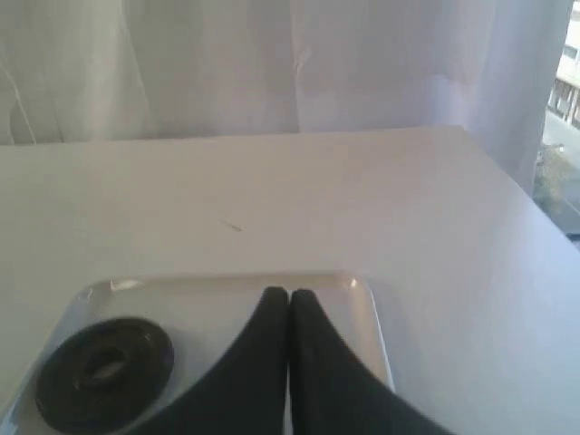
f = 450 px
How much farther forward along the gripper's axis is the white tray at (x=199, y=304) than the fingertips? -> 23.3 centimetres
What's the offset between my fingertips and the black plate at (x=103, y=372), per axis of my own frame? -> Left by 13.1 centimetres, then down by 16.0 centimetres, then forward by 16.1 centimetres
How far must I translate sideways so my jaws align with the white tray at (x=199, y=304)? -> Left by 7.5 centimetres
